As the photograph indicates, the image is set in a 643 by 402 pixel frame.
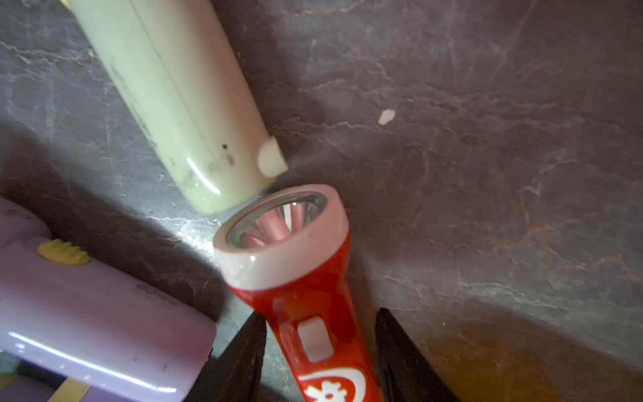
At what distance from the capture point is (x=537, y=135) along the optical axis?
102mm

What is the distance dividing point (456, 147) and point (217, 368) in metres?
0.121

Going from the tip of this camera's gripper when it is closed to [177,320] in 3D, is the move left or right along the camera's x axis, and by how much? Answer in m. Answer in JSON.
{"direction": "left", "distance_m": 0.063}

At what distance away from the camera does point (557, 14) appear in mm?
90

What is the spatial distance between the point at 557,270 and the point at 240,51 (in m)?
0.186

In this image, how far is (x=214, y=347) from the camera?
12.7 cm

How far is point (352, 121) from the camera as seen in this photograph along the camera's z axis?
99mm

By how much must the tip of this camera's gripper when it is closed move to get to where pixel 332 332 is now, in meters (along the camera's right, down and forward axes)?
(0.005, -0.005, -0.014)

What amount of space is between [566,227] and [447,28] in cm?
10.9

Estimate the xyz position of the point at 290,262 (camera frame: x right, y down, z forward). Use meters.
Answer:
(-0.008, 0.018, 0.067)

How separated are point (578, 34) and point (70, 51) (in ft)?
0.678

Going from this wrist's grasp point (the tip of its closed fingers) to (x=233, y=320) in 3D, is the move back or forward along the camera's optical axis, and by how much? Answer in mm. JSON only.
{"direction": "forward", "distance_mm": 28}

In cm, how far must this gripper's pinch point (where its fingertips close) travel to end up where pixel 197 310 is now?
7.0

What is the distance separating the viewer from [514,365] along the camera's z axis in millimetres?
136

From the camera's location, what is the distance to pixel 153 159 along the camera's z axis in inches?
4.00

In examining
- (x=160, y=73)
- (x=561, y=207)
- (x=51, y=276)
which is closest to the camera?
(x=160, y=73)

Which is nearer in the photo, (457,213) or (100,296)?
(100,296)

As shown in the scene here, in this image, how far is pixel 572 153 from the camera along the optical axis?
10.5 centimetres

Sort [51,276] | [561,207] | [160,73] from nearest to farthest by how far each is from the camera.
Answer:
[160,73], [51,276], [561,207]

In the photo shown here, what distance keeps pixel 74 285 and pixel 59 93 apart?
0.074 metres

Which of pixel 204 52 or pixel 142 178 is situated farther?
pixel 142 178

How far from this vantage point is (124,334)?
8.8 cm

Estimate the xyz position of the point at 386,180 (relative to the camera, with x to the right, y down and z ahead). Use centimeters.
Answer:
(3.3, -0.7, 10.6)

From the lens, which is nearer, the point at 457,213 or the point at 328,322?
the point at 328,322

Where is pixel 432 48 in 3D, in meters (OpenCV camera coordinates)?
(0.047, -0.057, 0.093)

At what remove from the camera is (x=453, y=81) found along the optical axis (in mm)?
96
